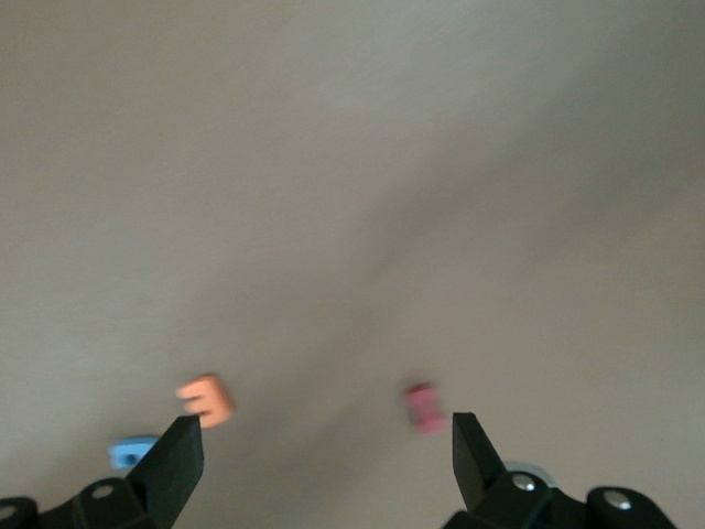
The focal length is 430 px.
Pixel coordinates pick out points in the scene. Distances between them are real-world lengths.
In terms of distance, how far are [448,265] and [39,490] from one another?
1.053 feet

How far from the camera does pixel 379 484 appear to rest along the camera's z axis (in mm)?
300

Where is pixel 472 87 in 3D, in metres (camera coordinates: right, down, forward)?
(0.069, -0.105, 0.250)

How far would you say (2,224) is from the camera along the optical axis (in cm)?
25.7

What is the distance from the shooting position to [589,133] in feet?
0.842

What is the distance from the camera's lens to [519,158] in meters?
0.259

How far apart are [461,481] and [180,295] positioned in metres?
0.203

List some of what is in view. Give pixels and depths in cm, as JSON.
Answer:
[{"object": "small dark red letter", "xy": [424, 407], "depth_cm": 28.1}]

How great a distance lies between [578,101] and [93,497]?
292 mm

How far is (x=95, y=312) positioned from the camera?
270 mm

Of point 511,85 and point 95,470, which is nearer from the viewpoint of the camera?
point 511,85

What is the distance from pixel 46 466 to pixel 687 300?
1.469 feet

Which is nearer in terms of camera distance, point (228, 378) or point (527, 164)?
point (527, 164)

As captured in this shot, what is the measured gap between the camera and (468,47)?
245mm

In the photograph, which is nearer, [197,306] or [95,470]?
[197,306]

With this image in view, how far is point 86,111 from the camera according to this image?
0.246 metres

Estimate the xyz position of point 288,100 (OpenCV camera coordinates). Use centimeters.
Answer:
(-3.9, -9.7, 24.8)

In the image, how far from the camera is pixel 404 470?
0.299m
